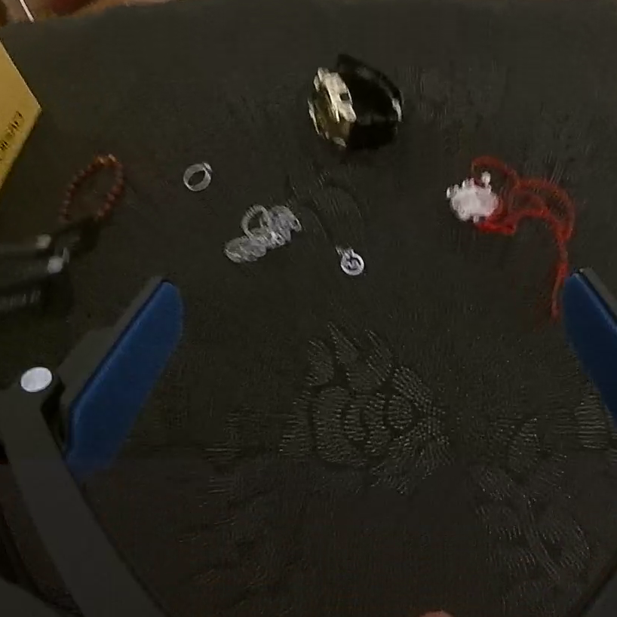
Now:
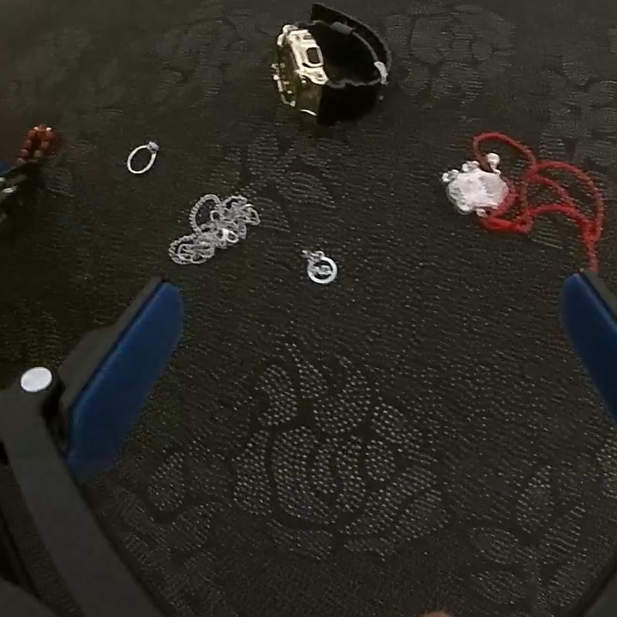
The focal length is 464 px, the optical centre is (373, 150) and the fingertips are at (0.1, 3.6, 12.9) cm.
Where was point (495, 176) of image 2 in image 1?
[487, 191]
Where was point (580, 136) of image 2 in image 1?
[558, 159]
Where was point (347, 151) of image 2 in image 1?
[371, 173]
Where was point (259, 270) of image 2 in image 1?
[302, 265]
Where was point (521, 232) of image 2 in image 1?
[509, 235]
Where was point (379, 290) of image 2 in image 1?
[398, 280]
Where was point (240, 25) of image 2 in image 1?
[277, 67]
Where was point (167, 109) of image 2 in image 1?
[217, 137]
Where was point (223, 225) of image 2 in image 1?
[272, 230]
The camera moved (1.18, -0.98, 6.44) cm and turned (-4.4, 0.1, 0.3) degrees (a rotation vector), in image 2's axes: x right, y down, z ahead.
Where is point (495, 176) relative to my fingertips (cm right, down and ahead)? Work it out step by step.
Match in image 1: (487, 191)
Lens distortion: small
Corrected for the turn = (487, 191) rotated by (4.4, -0.1, -0.3) degrees = (486, 155)
Disparity in y = 155 − 176 = -21 px
Pixels from centre = 155 − 150 = 5 px
Depth = (focal length × move down − pixels from centre × move ahead) / disparity = (464 × (-0.98) − 5 × 6.44) / (-21) = (-454.72 − 32.2) / (-21) = -486.92 / (-21) = 23.2 cm
Right of the camera = (x − centre x) × depth / focal length = (495 − 373) × 23.2 / 464 = 6.1 cm
Down from the camera = (y − centre y) × depth / focal length = (176 − 150) × 23.2 / 464 = 1.3 cm
Offset = (right, down, depth) − fingertips = (6.1, 1.3, 23.2) − (0.1, 3.6, 12.9) = (6.0, -2.3, 10.3) cm
Would closing now pinch that exact spot? no
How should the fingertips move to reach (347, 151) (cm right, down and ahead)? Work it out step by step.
Match in image 1: (371, 173)
Lens distortion: small
Corrected for the turn = (371, 173) rotated by (4.4, -0.1, -0.3) degrees = (370, 137)
Disparity in x = 370 − 347 = 23 px
Pixels from centre = 370 − 373 = -3 px
Depth = (focal length × move right − pixels from centre × move ahead) / disparity = (464 × 1.18 − (-3) × 6.44) / 23 = (547.52 − (-19.32)) / 23 = 566.84 / 23 = 24.6 cm
Right of the camera = (x − centre x) × depth / focal length = (347 − 373) × 24.6 / 464 = -1.4 cm
Down from the camera = (y − centre y) × depth / focal length = (151 − 150) × 24.6 / 464 = 0.1 cm
Offset = (right, down, depth) − fingertips = (-1.4, 0.1, 24.6) − (0.1, 3.6, 12.9) = (-1.5, -3.5, 11.7) cm
Would closing now pinch that exact spot? no
